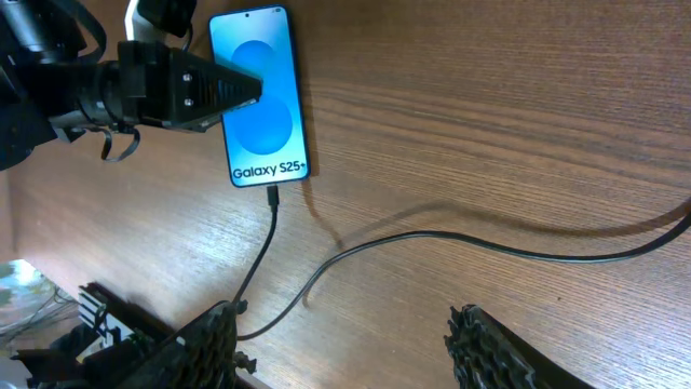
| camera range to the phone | 0.318 m |
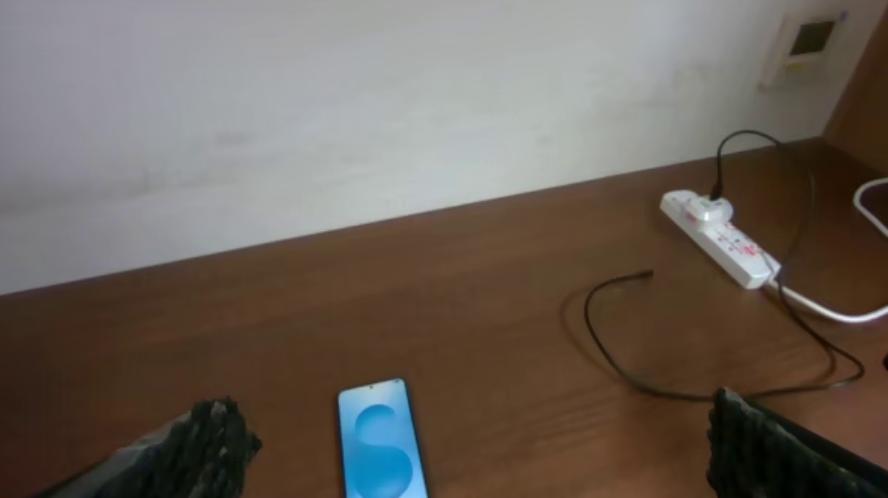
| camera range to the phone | 0.489 m |
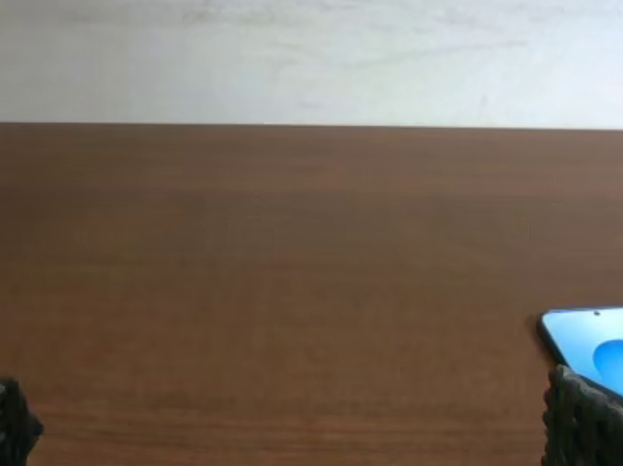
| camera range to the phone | 0.323 m |
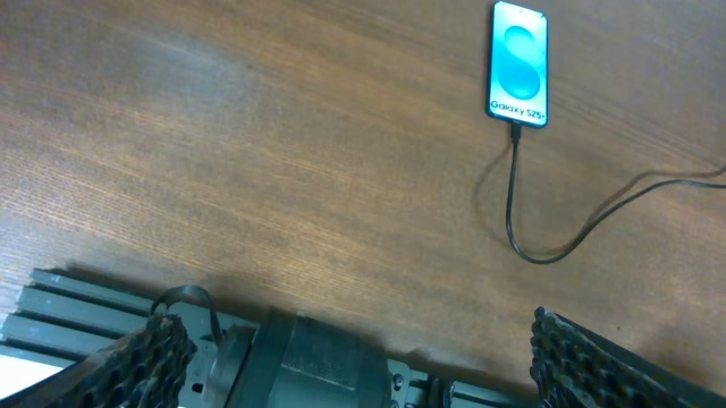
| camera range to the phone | 0.438 m |
